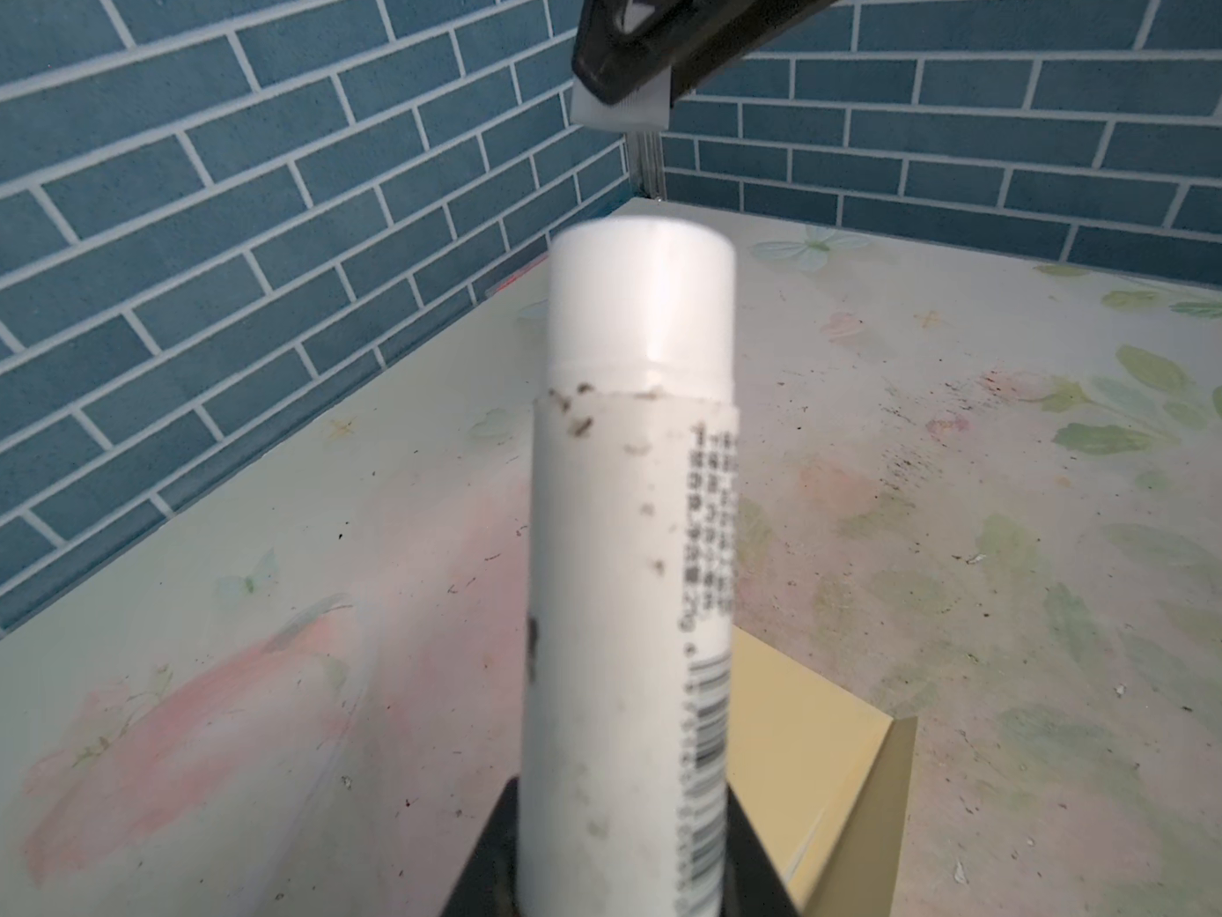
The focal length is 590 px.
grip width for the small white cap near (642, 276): 22 millimeters
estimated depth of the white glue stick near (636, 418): 63 millimeters
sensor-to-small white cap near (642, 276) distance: 65 millimeters
